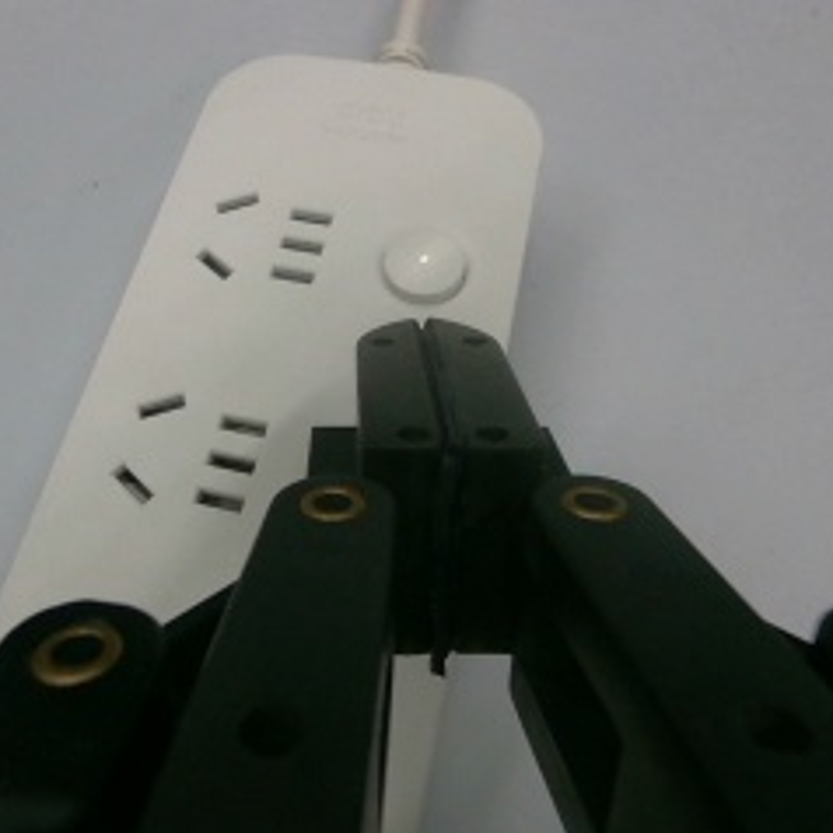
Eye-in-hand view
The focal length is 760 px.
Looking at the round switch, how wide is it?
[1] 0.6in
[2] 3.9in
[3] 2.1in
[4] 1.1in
[1]
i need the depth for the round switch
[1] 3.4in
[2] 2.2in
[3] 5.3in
[3]
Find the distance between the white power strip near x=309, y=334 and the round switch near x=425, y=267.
0.9in.
